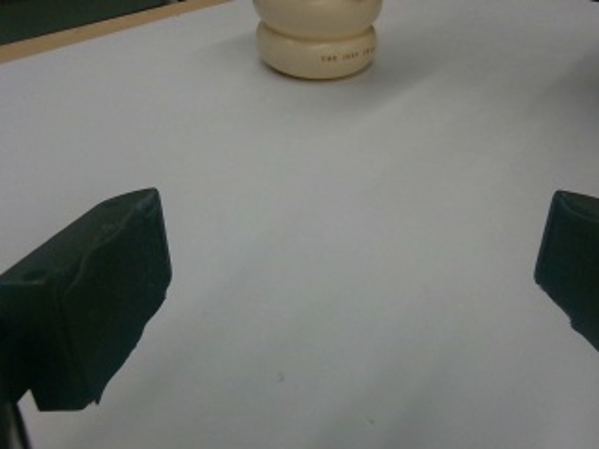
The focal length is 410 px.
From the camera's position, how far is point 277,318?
0.575 feet

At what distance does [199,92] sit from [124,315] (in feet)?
0.913

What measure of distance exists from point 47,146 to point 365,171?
0.204 metres

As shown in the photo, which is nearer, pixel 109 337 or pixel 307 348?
pixel 109 337

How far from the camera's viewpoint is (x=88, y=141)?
0.274m

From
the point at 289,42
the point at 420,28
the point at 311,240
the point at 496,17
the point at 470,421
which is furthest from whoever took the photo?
the point at 496,17

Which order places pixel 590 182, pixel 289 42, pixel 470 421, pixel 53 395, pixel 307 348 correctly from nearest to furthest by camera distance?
pixel 53 395 < pixel 470 421 < pixel 307 348 < pixel 590 182 < pixel 289 42

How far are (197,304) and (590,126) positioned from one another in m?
0.310

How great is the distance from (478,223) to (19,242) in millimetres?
236

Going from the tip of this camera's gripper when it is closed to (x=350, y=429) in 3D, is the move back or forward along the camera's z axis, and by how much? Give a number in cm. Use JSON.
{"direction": "forward", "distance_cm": 3.1}

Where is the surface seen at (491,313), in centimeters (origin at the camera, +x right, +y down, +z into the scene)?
(8.6, 4.0, 17.6)

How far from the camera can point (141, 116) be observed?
297 millimetres

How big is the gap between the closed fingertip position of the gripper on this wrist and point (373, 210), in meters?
0.118

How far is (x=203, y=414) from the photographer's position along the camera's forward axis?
14.7 centimetres

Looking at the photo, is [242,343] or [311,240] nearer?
[242,343]

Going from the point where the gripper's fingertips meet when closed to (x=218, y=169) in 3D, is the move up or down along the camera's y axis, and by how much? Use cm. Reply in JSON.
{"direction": "up", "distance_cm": 3.6}

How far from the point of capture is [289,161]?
0.848 feet

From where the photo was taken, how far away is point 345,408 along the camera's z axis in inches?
5.80

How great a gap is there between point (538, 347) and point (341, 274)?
0.293ft

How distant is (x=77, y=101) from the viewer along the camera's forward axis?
31.3cm

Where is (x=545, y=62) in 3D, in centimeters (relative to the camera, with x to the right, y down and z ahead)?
(24.2, -15.9, 38.3)

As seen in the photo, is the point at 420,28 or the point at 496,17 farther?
the point at 496,17

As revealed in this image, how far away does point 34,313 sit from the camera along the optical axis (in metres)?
0.064

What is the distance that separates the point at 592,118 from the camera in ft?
0.998

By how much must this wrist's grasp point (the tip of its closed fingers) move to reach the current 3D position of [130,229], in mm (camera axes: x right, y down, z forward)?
(-49, -1, -31)

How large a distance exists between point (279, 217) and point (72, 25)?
179.3cm

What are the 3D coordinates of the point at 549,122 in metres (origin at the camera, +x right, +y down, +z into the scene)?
(0.192, -0.078, 0.299)
